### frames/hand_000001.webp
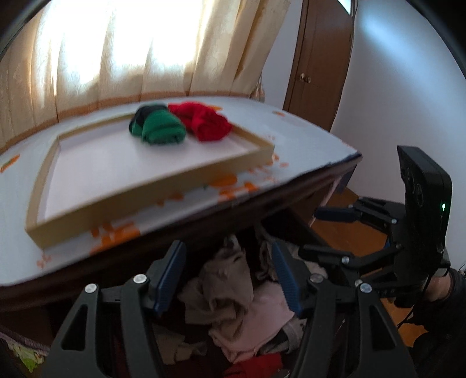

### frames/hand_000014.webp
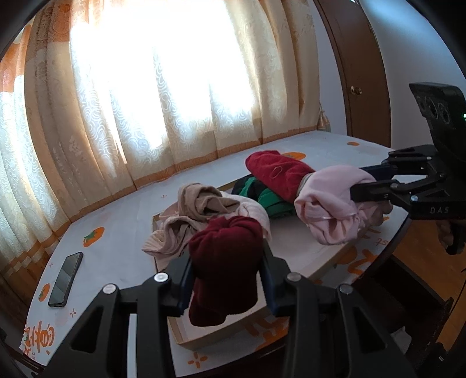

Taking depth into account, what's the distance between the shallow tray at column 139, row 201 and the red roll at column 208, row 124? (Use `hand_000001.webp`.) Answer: The distance is about 6.6 inches.
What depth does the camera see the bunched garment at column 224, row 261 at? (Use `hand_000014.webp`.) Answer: Looks like 3.5 inches.
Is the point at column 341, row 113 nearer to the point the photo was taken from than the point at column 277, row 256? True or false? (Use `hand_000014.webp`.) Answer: false
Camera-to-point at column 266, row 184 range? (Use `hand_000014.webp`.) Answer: Maybe 10.6 inches.
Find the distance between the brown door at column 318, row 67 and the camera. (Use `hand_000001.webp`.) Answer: Depth: 33.8 inches.
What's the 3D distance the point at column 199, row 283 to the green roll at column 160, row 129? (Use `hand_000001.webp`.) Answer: Straight line: 8.7 inches.
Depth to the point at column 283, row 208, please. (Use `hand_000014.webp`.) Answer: Its depth is about 10.0 inches.
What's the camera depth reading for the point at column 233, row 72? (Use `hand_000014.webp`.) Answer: Its depth is about 19.8 inches.
